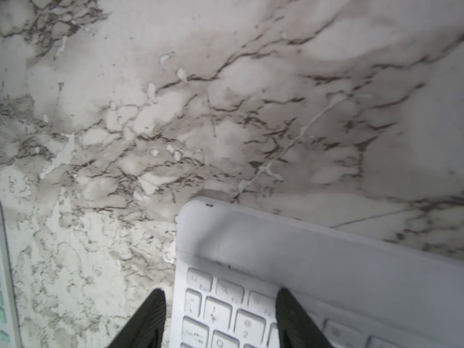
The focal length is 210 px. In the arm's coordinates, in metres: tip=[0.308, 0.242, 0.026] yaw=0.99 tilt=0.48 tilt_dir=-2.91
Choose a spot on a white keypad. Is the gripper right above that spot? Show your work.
White keypad: pixel (248, 323)
Where the gripper would land: (230, 287)
Error right in the image ≈ 0.010 m
Error up in the image ≈ -0.016 m
Image right, in the arm's axes = (cos(yaw), sin(yaw)) = (cos(0.99), sin(0.99)) = (0.549, 0.836)
Image up, in the arm's axes = (-sin(yaw), cos(yaw)) = (-0.836, 0.549)
Move = error right * image right + error up * image up = 0.010 * (0.549, 0.836) + (-0.016) * (-0.836, 0.549) = (0.019, 0.000) m
Goal = tip + move = (0.308, 0.242) + (0.019, 0.000) = (0.327, 0.242) m
Length of the move = sqrt(0.019^2 + 0.000^2) = 0.019 m
Lined up (within 0.02 m)? 0.019 < 0.02, so yes
